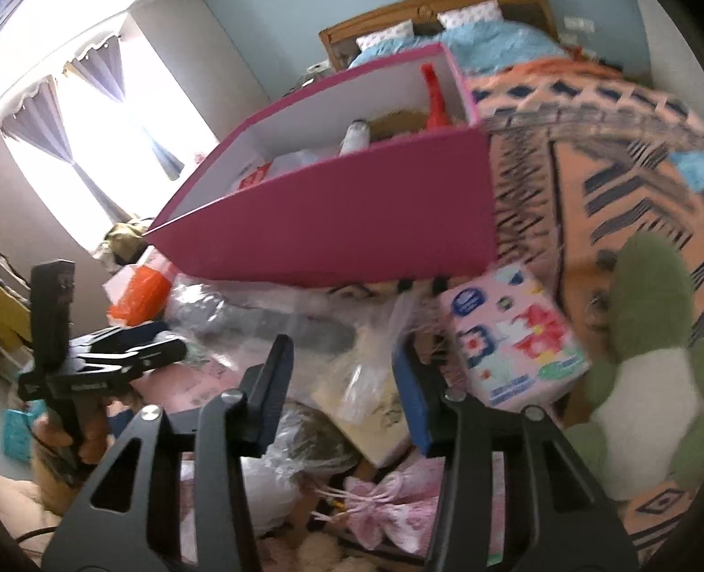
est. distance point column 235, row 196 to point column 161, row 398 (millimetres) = 145
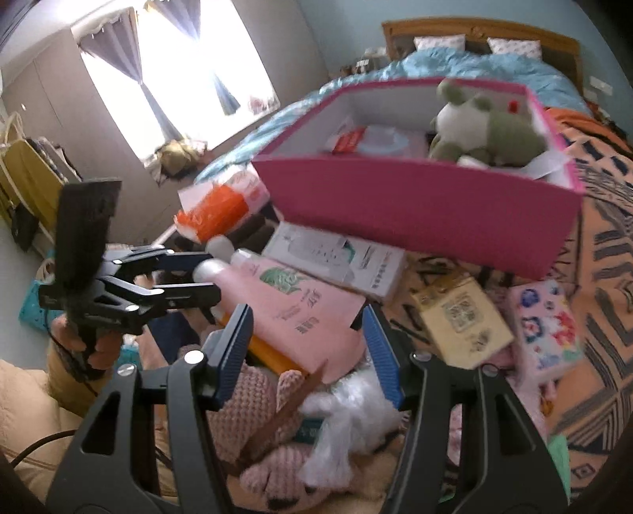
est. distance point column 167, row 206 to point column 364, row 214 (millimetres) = 2131
